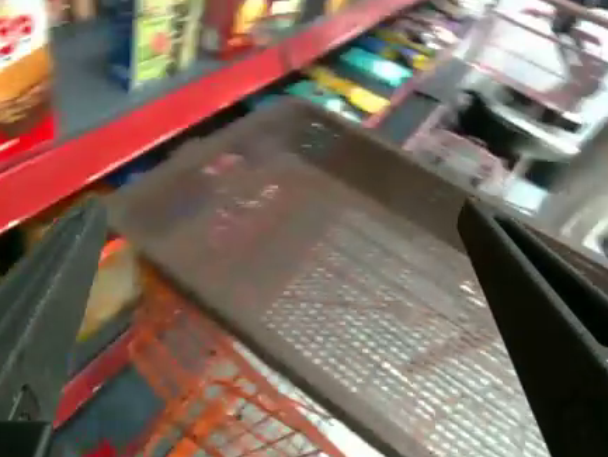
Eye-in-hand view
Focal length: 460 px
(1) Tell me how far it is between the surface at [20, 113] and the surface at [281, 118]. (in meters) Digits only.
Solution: 0.372
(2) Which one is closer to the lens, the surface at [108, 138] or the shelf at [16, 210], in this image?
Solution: shelf at [16, 210]
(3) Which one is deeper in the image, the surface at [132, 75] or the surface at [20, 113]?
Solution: surface at [132, 75]
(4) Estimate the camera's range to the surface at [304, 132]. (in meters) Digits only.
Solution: 0.644
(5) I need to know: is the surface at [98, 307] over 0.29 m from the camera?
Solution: yep
